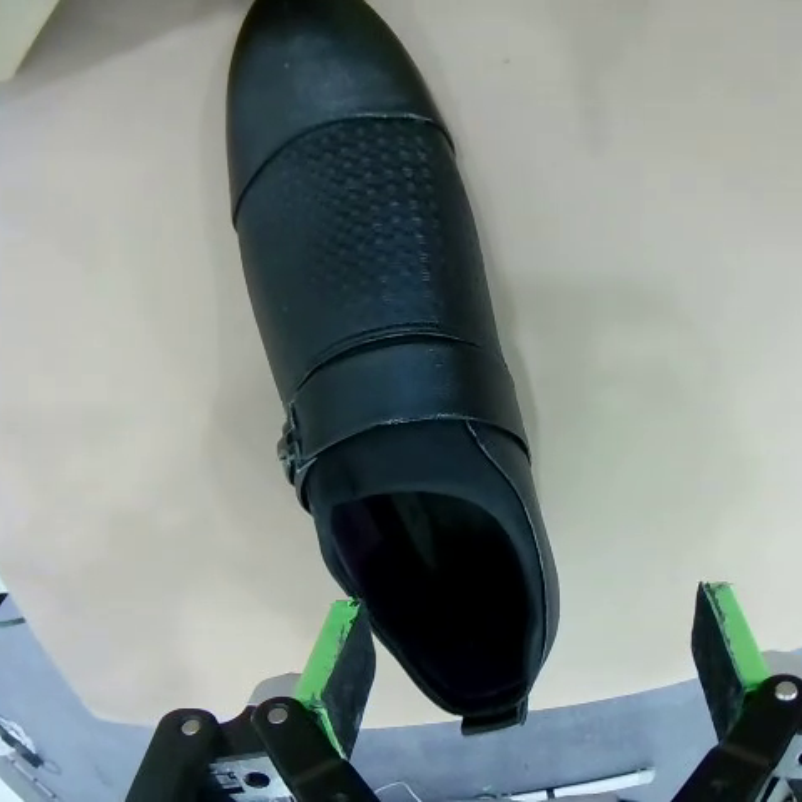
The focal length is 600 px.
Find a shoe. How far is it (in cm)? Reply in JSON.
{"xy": [403, 446], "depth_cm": 15.1}
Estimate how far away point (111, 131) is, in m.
0.205
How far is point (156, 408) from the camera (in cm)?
25.4
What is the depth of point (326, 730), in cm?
10.1
